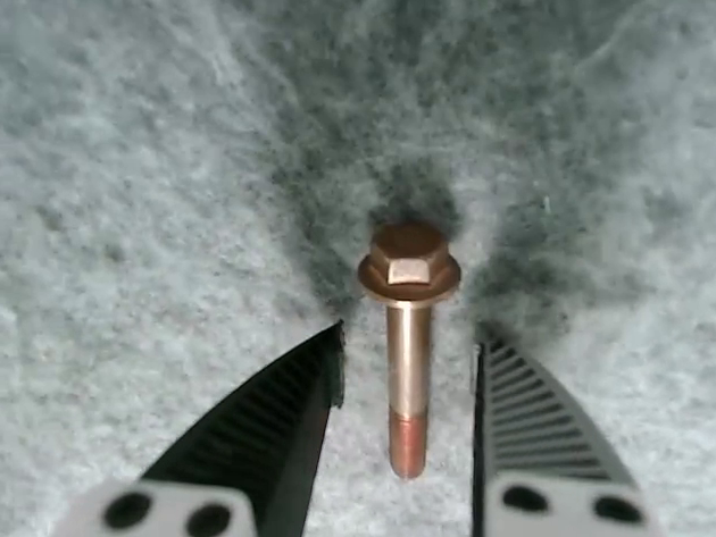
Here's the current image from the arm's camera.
Looking at this photo, is the spot at pixel (x=227, y=250) or the spot at pixel (x=268, y=59) farther from where the picture was taken?
Answer: The spot at pixel (x=227, y=250).
Does the spot at pixel (x=275, y=450) lie farther from the camera than the spot at pixel (x=115, y=133)?
Answer: No.
What distance separates the spot at pixel (x=43, y=282) from the camera?
Answer: Approx. 14.8 centimetres.
